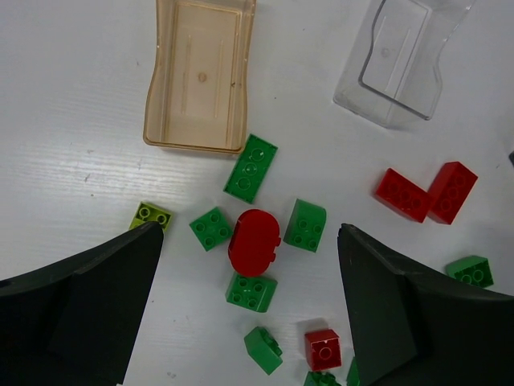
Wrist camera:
The translation of the tan container seen at column 197, row 94 that puts it where the green lego seen at column 263, row 349 is, in camera coordinates, is 0.065 metres right, 0.247 metres down and 0.014 metres back.
In image terms, the vertical direction the tan container seen at column 197, row 94 must move to reach the green brick seen at column 250, row 169 is down.
